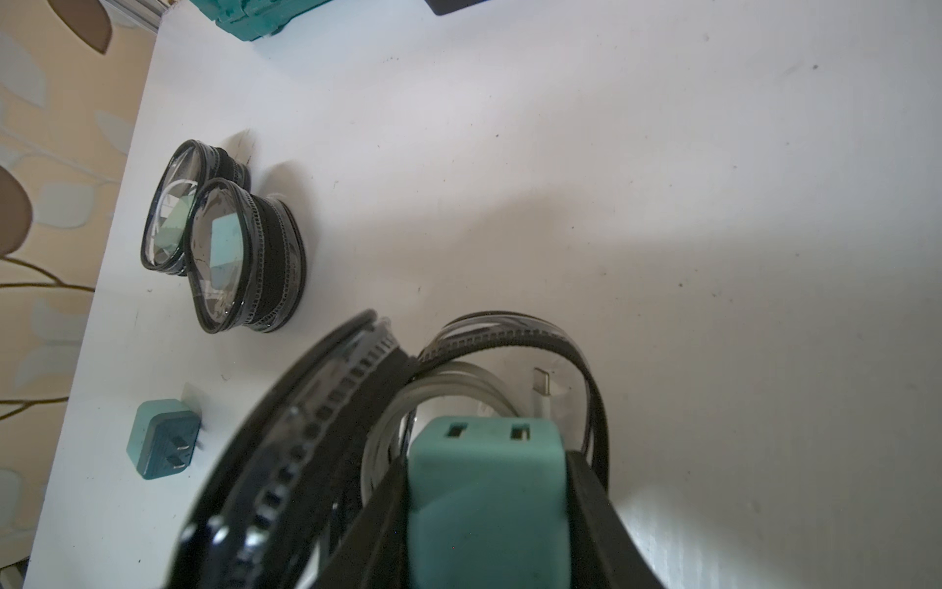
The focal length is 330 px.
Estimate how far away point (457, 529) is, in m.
0.076
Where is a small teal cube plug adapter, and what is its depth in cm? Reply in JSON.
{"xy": [165, 430], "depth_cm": 24.2}
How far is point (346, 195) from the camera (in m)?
0.221
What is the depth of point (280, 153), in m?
0.267
